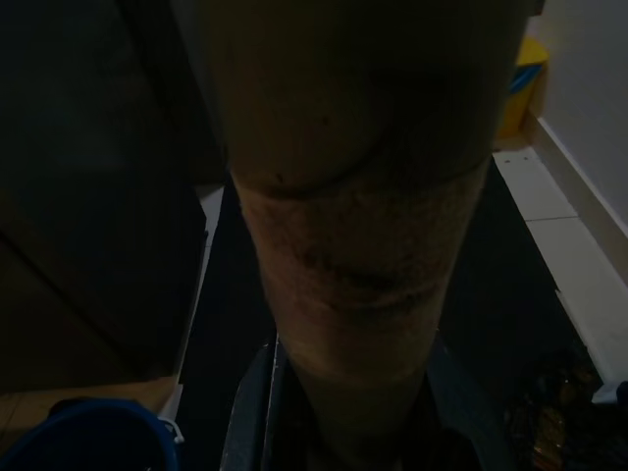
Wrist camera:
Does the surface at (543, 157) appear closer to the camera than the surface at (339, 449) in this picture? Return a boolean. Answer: false
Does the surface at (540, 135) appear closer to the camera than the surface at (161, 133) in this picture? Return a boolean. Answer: false
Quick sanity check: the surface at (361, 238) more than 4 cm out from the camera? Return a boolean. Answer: true
